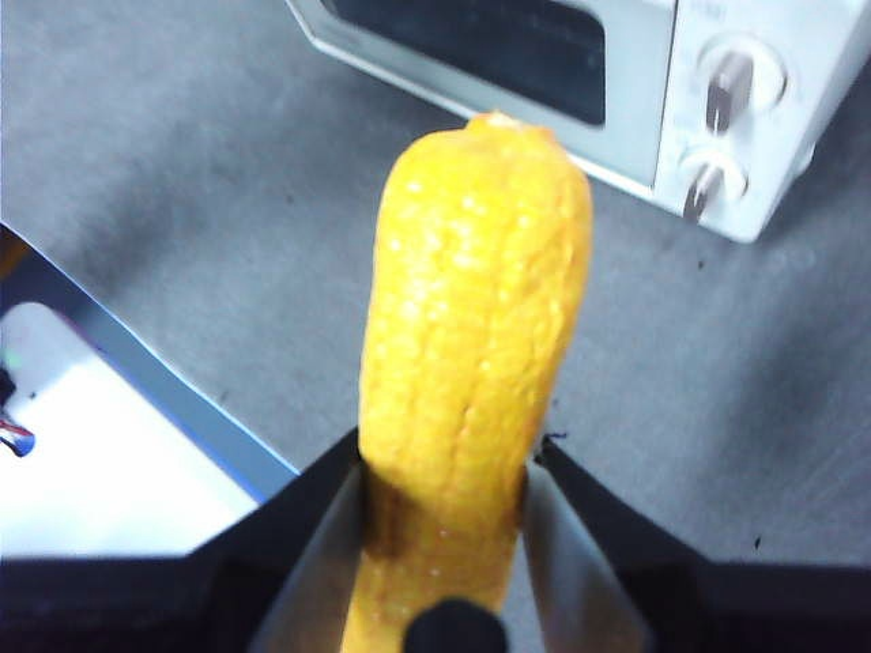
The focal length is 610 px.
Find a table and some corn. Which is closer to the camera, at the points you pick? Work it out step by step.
Table: pixel (206, 165), depth: about 51.6 cm
Corn: pixel (471, 366), depth: about 9.9 cm
Compare the depths: 9.9 < 51.6
Closer: corn
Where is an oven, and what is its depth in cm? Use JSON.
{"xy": [640, 82], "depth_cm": 29.8}
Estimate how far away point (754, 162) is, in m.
0.297
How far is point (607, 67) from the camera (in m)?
0.303
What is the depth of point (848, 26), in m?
0.208
